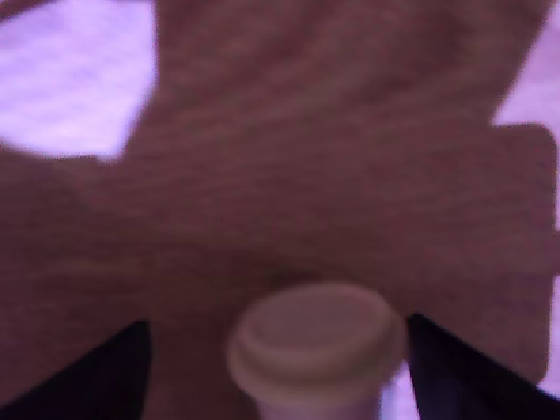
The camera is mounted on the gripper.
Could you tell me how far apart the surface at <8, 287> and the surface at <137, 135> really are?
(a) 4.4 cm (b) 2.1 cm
(a)
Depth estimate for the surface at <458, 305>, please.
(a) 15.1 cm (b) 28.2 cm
(a)
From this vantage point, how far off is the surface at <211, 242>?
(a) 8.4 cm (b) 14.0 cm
(b)
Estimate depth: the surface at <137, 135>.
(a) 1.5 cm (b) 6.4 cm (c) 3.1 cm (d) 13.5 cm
(d)
